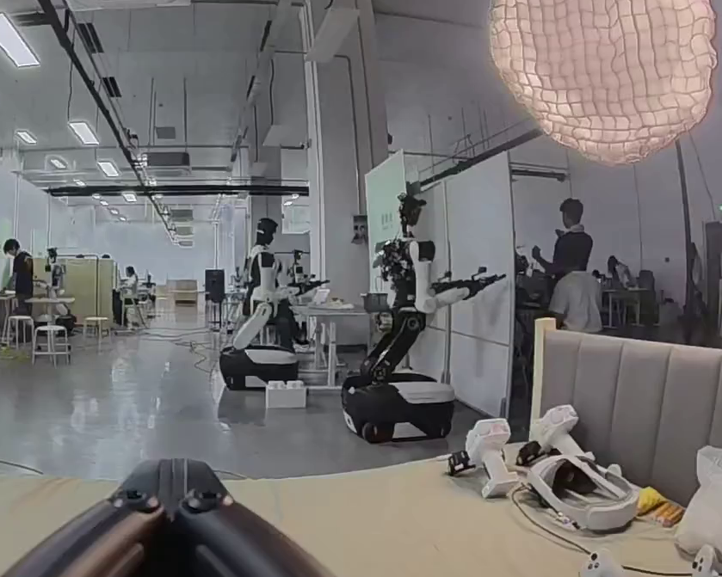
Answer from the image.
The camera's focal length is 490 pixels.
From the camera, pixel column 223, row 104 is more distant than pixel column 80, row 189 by 1.25 m.
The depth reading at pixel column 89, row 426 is 2.94 m.
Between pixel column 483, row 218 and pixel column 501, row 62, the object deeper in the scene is pixel column 483, row 218.
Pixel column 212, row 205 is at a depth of 7.28 m.
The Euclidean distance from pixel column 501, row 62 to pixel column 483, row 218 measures 1.86 m.
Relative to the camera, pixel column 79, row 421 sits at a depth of 3.03 m.
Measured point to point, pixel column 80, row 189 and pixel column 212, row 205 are 2.09 m apart.
